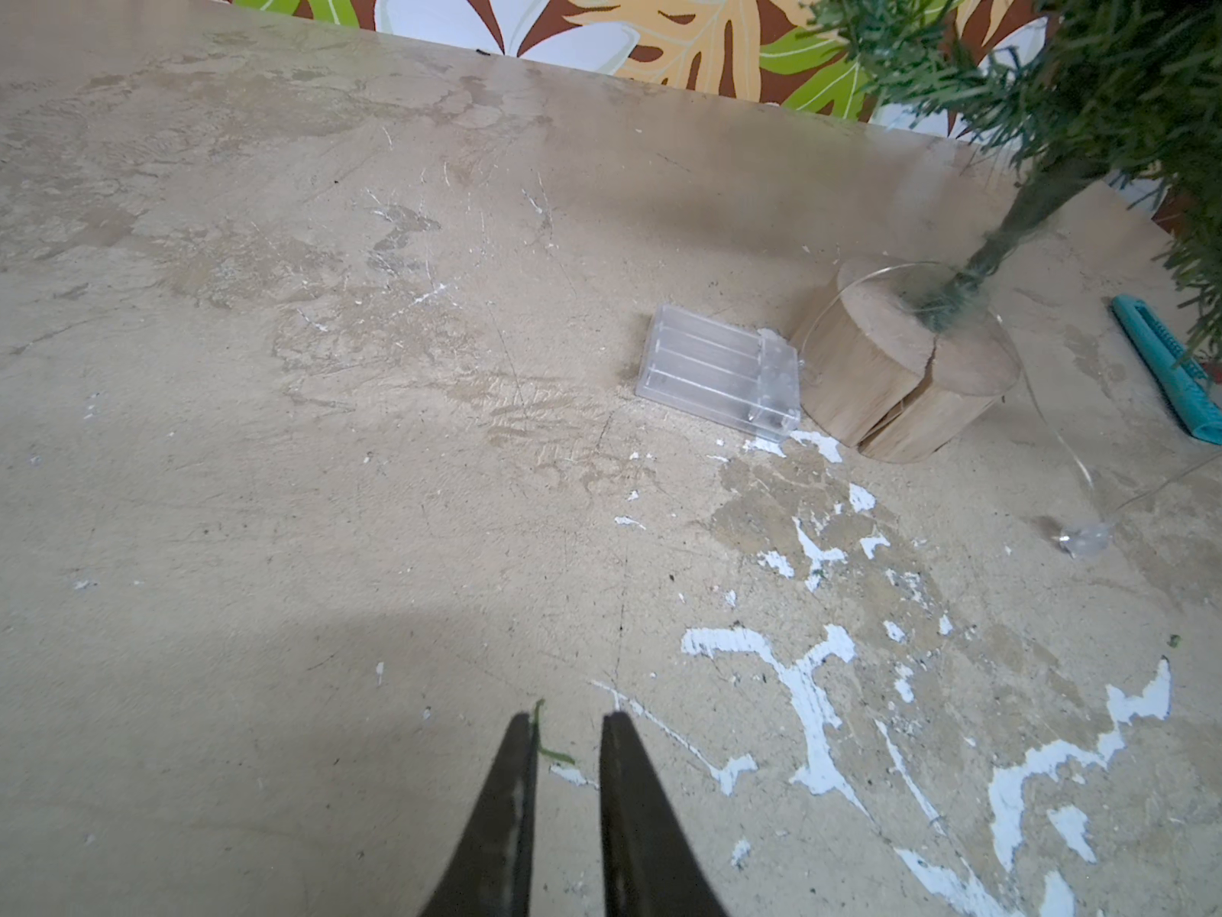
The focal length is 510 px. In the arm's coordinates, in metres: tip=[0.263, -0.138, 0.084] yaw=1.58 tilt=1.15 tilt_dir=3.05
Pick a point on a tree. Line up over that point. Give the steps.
Tree: pixel (1160, 87)
Going straight down, the gripper lands at: (517, 798)
Offset right in the picture ~ 0.165 m
Offset up in the picture ~ 0.156 m
Picture right, in the arm's axes = (cos(yaw), sin(yaw)) = (cos(1.58), sin(1.58)) = (-0.009, 1.000)
Picture up, in the arm's axes = (-sin(yaw), cos(yaw)) = (-1.000, -0.009)
Move = offset right * picture right + offset up * picture up = 0.165 * (-0.009, 1.000) + 0.156 * (-1.000, -0.009) = (-0.157, 0.164) m
New position = tip + move = (0.263, -0.138) + (-0.157, 0.164) = (0.106, 0.026) m
Length of the move = sqrt((-0.157)**2 + 0.164**2) = 0.227 m
Lined up to begin with (within 0.02 m)? 0.227 >= 0.02, so no
